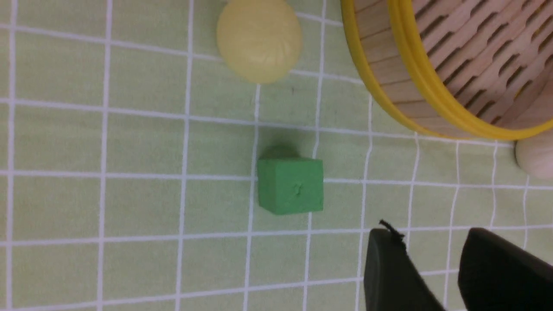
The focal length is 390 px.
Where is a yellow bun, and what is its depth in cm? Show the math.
Location: (260, 43)
Opposite edges: (217, 41), (302, 41)
Apparent span = 302 − 217 = 85 px
True span ≈ 5.5 cm
Depth = focal length × true span ÷ apparent span = 390 × 5.5 ÷ 85 = 25.2 cm
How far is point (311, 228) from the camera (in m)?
0.30
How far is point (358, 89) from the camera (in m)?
0.31
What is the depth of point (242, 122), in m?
0.28
